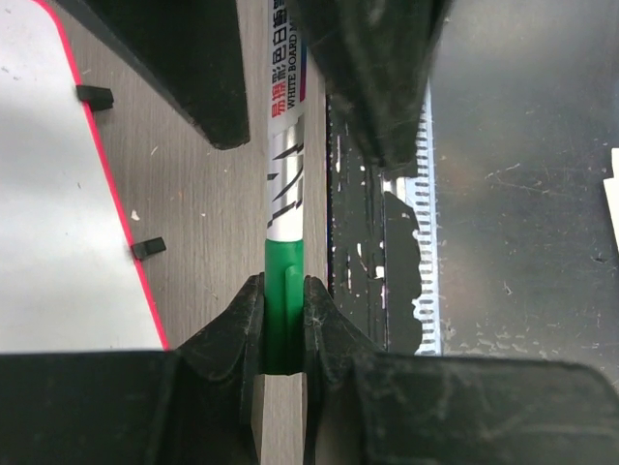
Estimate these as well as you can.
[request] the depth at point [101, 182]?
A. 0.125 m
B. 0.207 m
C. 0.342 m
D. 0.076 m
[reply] C
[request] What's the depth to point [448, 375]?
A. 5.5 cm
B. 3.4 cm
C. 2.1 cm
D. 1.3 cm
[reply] B
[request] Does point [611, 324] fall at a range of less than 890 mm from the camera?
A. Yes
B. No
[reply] A
